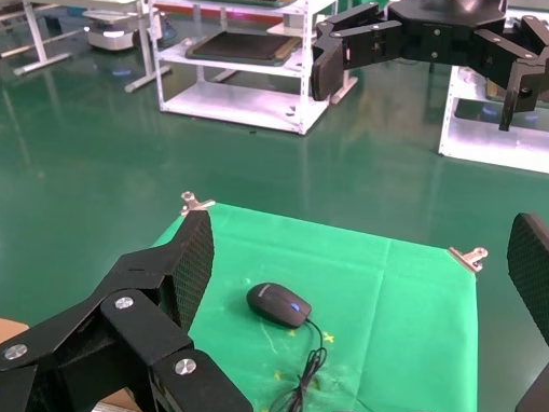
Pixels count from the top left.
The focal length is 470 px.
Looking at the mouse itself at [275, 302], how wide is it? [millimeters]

54 millimetres

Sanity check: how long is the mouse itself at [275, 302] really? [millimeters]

100 millimetres

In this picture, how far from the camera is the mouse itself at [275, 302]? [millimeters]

729 millimetres

